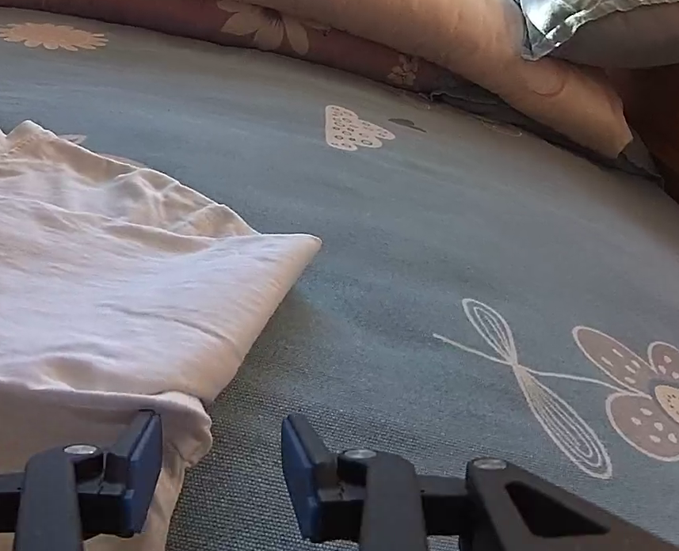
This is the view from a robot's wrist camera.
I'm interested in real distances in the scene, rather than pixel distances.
As the crow flies, point x=62, y=176 to point x=663, y=145 is 88.9 cm.
The distance from the camera to point x=454, y=44 is 74.9 cm.
The distance between the camera and point x=316, y=29 comes out to 78.9 cm.
Between point x=591, y=192 and point x=62, y=176, the one that lies farther from the camera is point x=591, y=192.
Looking at point x=173, y=404 and point x=663, y=145, what sits nearer the lens is point x=173, y=404.
